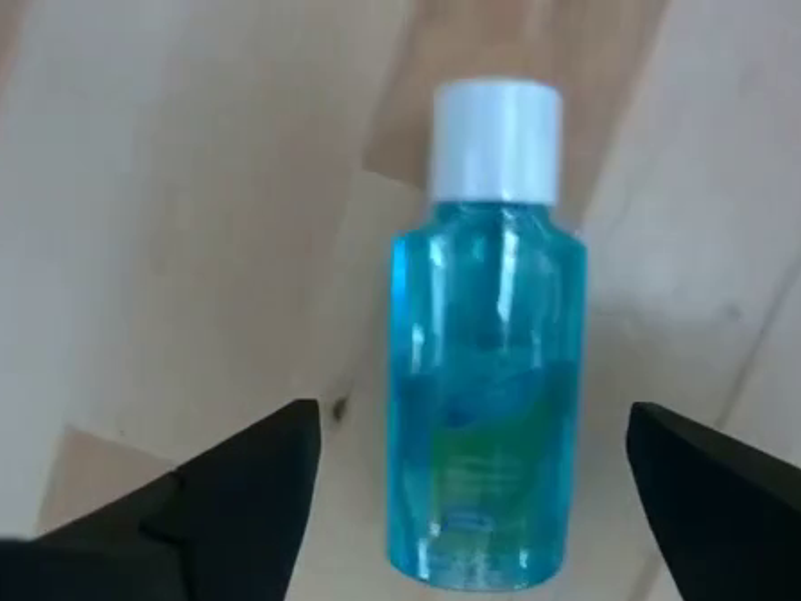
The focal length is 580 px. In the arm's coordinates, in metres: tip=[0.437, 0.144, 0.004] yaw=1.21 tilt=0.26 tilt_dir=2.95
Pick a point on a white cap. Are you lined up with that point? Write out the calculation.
White cap: at (497, 128)
Where the gripper would land: (476, 424)
Error right in the picture ≈ 0.003 m
Error up in the picture ≈ 0.051 m
Picture right, in the arm's axes = (cos(yaw), sin(yaw)) = (cos(1.21), sin(1.21)) = (0.353, 0.936)
Picture up, in the arm's axes = (-sin(yaw), cos(yaw)) = (-0.936, 0.353)
Move = error right * picture right + error up * picture up = 0.003 * (0.353, 0.936) + 0.051 * (-0.936, 0.353) = (-0.047, 0.021) m
Goal = tip + move = (0.437, 0.144) + (-0.047, 0.021) = (0.390, 0.165) m
Length of the move = sqrt((-0.047)^2 + 0.021^2) = 0.051 m
Lined up (within 0.02 m)? 0.051 >= 0.02, so no
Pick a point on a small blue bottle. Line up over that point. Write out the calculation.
Small blue bottle: at (488, 268)
Where the gripper would land: (476, 424)
Error right in the picture ≈ 0.002 m
Error up in the picture ≈ 0.029 m
Picture right, in the arm's axes = (cos(yaw), sin(yaw)) = (cos(1.21), sin(1.21)) = (0.353, 0.936)
Picture up, in the arm's axes = (-sin(yaw), cos(yaw)) = (-0.936, 0.353)
Move = error right * picture right + error up * picture up = 0.002 * (0.353, 0.936) + 0.029 * (-0.936, 0.353) = (-0.026, 0.012) m
Goal = tip + move = (0.437, 0.144) + (-0.026, 0.012) = (0.411, 0.156) m
Length of the move = sqrt((-0.026)^2 + 0.012^2) = 0.029 m
Lined up before the move (within 0.02 m)? 0.029 >= 0.02, so no
